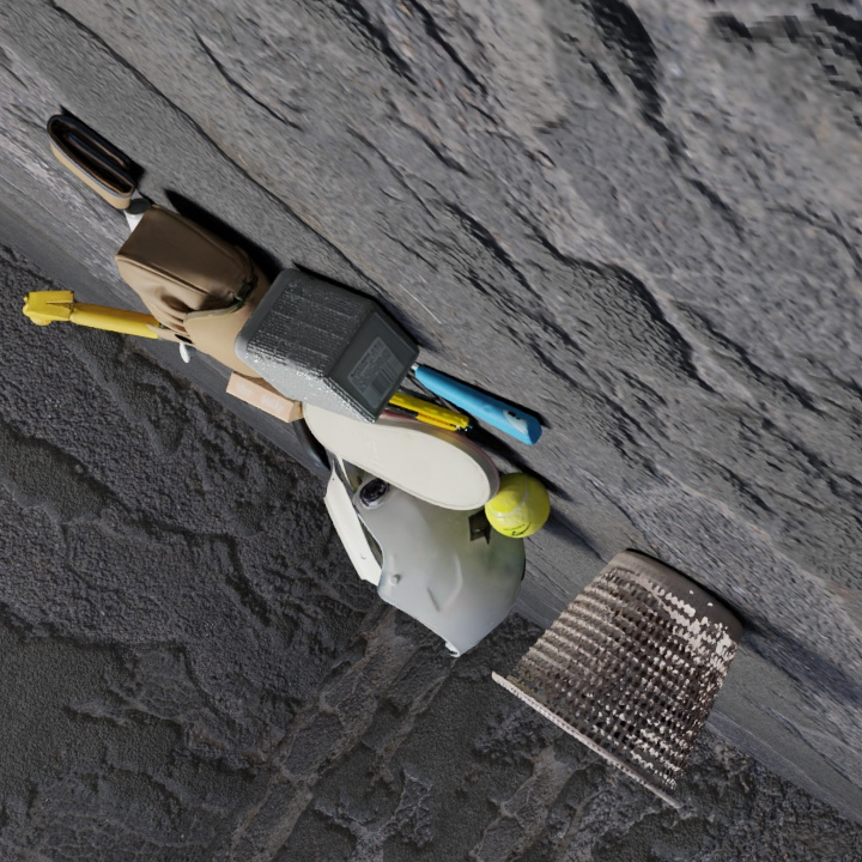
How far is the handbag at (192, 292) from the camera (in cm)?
102.8
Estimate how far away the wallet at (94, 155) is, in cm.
98.7
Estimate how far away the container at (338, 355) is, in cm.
89.8
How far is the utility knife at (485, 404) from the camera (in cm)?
91.5
